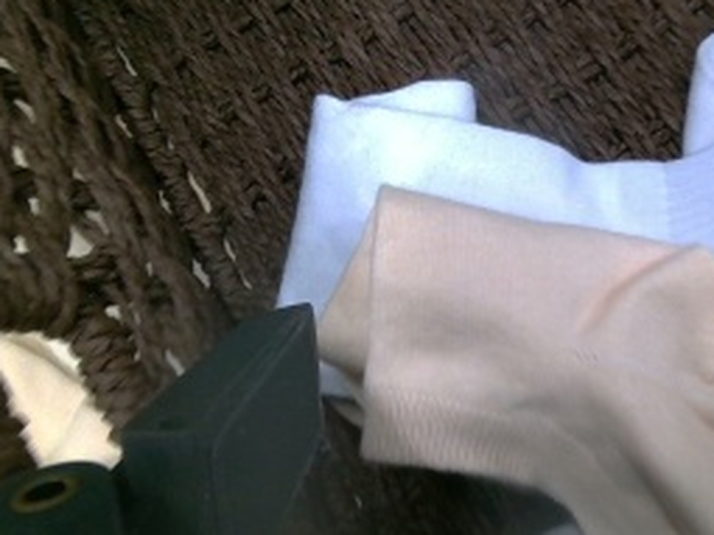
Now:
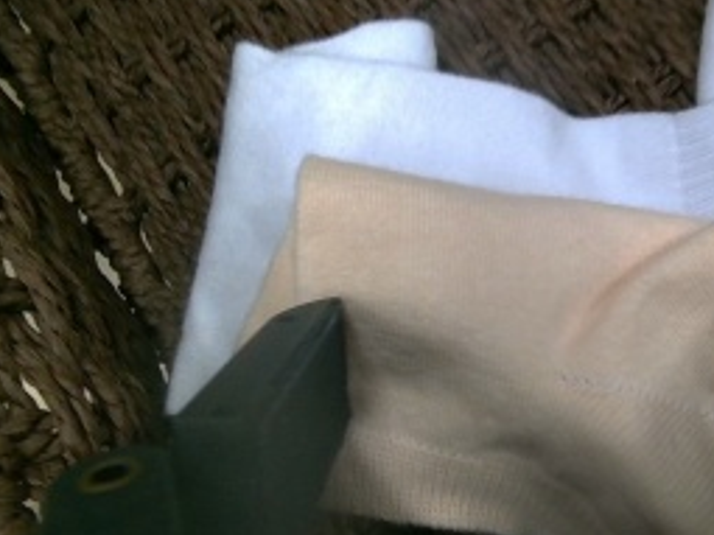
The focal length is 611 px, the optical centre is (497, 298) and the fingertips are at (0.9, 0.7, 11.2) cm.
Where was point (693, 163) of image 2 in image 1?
[677, 202]
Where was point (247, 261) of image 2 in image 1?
[326, 268]
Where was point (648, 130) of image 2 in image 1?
[643, 175]
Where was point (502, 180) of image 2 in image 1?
[530, 210]
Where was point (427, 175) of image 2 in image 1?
[473, 203]
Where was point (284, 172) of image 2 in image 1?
[355, 199]
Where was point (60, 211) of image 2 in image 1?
[169, 225]
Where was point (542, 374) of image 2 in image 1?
[561, 351]
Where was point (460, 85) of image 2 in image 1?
[496, 135]
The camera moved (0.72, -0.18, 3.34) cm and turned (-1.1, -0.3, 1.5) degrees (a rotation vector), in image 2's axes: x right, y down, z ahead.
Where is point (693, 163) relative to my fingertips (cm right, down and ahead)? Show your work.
In image 1: (677, 202)
Lens distortion: small
Corrected for the turn = (677, 202) rotated by (1.1, 0.3, -1.5) degrees = (678, 185)
Disparity in y = 185 - 163 = 22 px
Pixels from centre = 185 - 298 = -113 px
Depth = (focal length * move down - pixels from centre * move ahead) / disparity = (611 * (-0.18) - (-113) * 3.34) / 22 = (-109.98 - (-377.42)) / 22 = 267.44 / 22 = 12.2 cm
Right of the camera = (x - centre x) * depth / focal length = (693 - 497) * 12.2 / 611 = 3.9 cm
Down from the camera = (y - centre y) * depth / focal length = (163 - 298) * 12.2 / 611 = -2.7 cm
Offset = (right, down, depth) - fingertips = (3.9, -2.7, 12.2) - (0.9, 0.7, 11.2) = (3.0, -3.4, 1.0) cm
If I closed now, would that point be between the fingertips? no
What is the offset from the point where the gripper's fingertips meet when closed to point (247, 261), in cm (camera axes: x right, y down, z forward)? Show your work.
In image 1: (326, 268)
Lens distortion: small
Corrected for the turn = (326, 268) rotated by (1.1, 0.3, -1.5) degrees = (328, 261)
Disparity in x = 328 - 247 = 81 px
Pixels from centre = 328 - 497 = -169 px
Depth = (focal length * move right - pixels from centre * move ahead) / disparity = (611 * 0.72 - (-169) * 3.34) / 81 = (439.92 - (-564.46)) / 81 = 1004.38 / 81 = 12.4 cm
Right of the camera = (x - centre x) * depth / focal length = (247 - 497) * 12.4 / 611 = -5.1 cm
Down from the camera = (y - centre y) * depth / focal length = (261 - 298) * 12.4 / 611 = -0.8 cm
Offset = (right, down, depth) - fingertips = (-5.1, -0.8, 12.4) - (0.9, 0.7, 11.2) = (-6.0, -1.5, 1.2) cm
If I closed now, would that point be between the fingertips? no
